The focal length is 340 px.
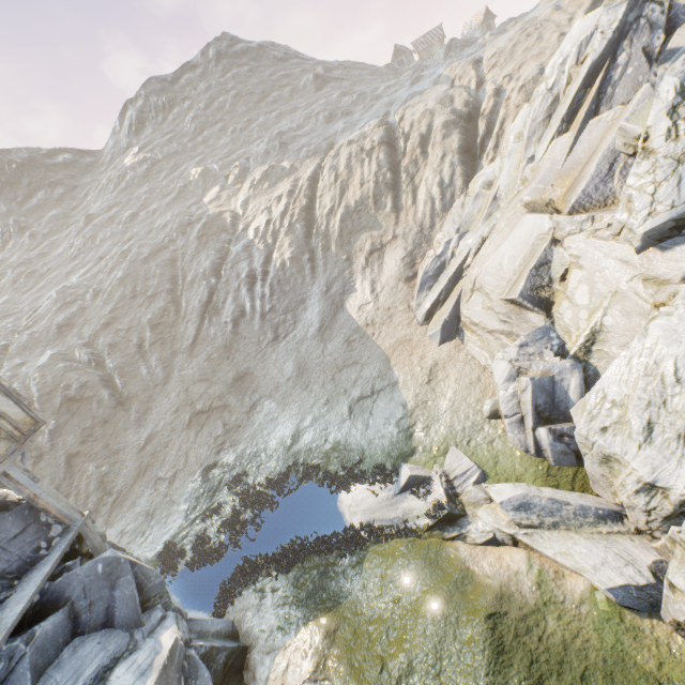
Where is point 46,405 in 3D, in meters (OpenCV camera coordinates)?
(-25.42, 5.38, 29.42)

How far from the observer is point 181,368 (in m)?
29.8

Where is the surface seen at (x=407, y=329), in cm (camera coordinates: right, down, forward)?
(413, -85, 2186)

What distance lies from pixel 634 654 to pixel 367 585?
6935mm

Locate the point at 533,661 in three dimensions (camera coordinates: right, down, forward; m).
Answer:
(4.41, 7.38, 7.91)

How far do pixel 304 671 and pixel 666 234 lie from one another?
56.0 ft

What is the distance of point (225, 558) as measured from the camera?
16.2 metres

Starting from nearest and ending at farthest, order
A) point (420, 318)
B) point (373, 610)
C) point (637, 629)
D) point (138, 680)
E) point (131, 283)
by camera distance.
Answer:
point (637, 629) → point (138, 680) → point (373, 610) → point (420, 318) → point (131, 283)

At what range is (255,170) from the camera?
5069 centimetres

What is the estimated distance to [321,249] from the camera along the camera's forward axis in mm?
31141

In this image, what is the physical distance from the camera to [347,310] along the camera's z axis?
2628 cm

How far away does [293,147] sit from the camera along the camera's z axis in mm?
50719

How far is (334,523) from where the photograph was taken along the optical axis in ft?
48.8

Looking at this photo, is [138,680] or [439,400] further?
[439,400]

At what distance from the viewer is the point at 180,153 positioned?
7044 cm

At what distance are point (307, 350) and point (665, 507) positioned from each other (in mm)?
20408

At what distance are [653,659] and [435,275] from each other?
18.7 m

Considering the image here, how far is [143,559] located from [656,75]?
31.6 meters

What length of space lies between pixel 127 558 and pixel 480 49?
61.0m

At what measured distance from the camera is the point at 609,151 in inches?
531

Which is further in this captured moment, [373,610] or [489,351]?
[489,351]

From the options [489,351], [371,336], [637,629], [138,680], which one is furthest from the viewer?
[371,336]

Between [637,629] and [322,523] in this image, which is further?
[322,523]
